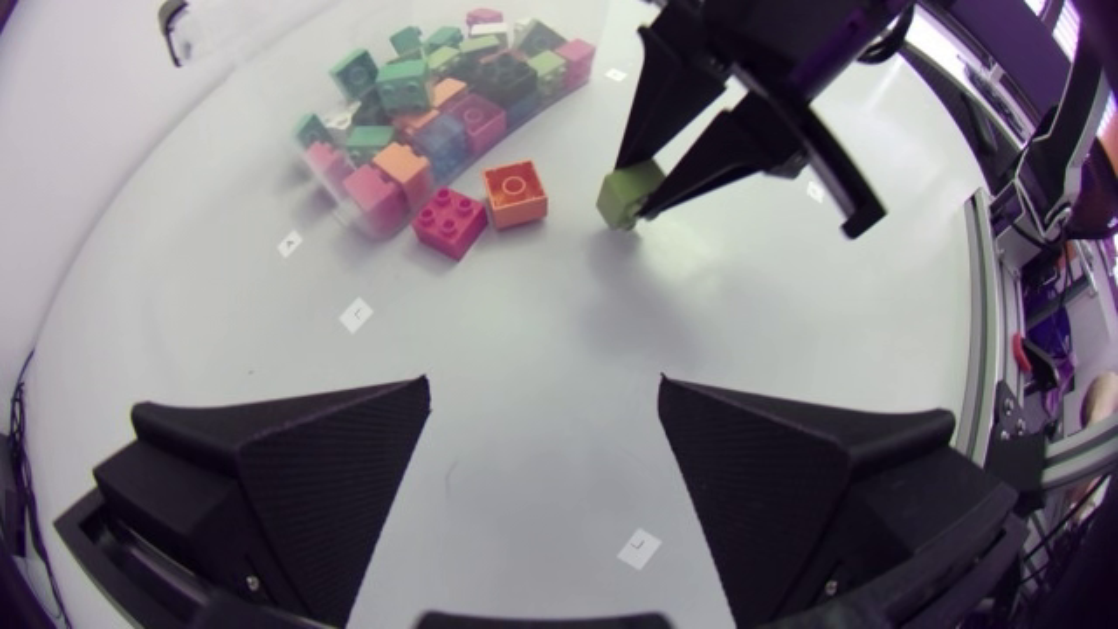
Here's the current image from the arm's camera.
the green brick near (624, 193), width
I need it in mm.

24 millimetres

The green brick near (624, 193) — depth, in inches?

7.5 inches

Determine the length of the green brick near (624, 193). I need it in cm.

3.7 centimetres

